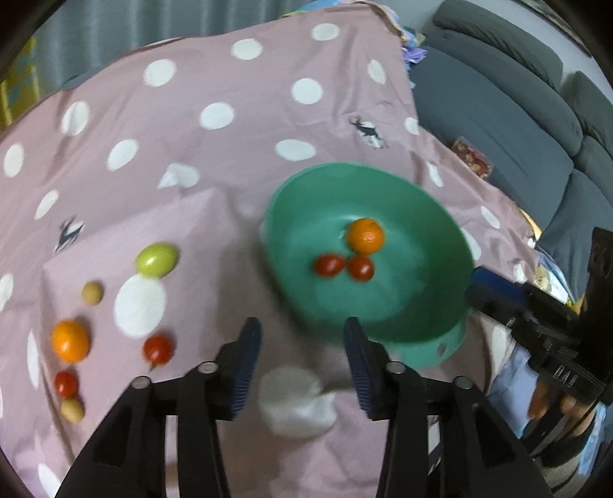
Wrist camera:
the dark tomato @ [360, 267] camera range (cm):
23.8
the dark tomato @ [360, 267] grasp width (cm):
2.8
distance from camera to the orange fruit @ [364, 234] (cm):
24.8
